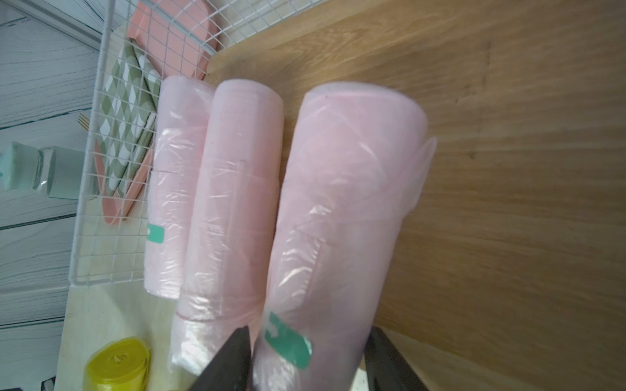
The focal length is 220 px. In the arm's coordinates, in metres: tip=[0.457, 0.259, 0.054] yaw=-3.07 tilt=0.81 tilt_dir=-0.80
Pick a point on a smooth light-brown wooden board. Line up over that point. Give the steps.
Smooth light-brown wooden board: at (508, 203)
Going straight down, the gripper lands at: (310, 333)
Error right in the picture: about 0.073 m
Error up in the picture: about 0.052 m
Picture right, in the arm's axes = (cos(yaw), sin(yaw)) = (cos(-3.07), sin(-3.07)) = (-0.997, -0.072)
Picture up, in the arm's axes = (-sin(yaw), cos(yaw)) = (0.072, -0.997)
Move = error right * picture right + error up * picture up = 0.073 * (-0.997, -0.072) + 0.052 * (0.072, -0.997) = (-0.069, -0.057) m
Goal = tip + move = (0.457, 0.259) + (-0.069, -0.057) = (0.388, 0.202) m
Length of the move = sqrt((-0.069)^2 + (-0.057)^2) = 0.089 m
Lined up before moving (within 0.02 m)? 0.089 >= 0.02, so no
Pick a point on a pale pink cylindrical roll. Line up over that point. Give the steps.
Pale pink cylindrical roll: at (342, 203)
Going straight down, the gripper lands at: (310, 333)
Error right in the picture: about 0.023 m
Error up in the picture: about 0.050 m
Picture right, in the arm's axes = (cos(yaw), sin(yaw)) = (cos(-3.07), sin(-3.07)) = (-0.997, -0.072)
Picture up, in the arm's axes = (-sin(yaw), cos(yaw)) = (0.072, -0.997)
Move = error right * picture right + error up * picture up = 0.023 * (-0.997, -0.072) + 0.050 * (0.072, -0.997) = (-0.019, -0.052) m
Goal = tip + move = (0.457, 0.259) + (-0.019, -0.052) = (0.438, 0.207) m
Length of the move = sqrt((-0.019)^2 + (-0.052)^2) = 0.055 m
Lined up before moving (within 0.02 m)? 0.055 >= 0.02, so no
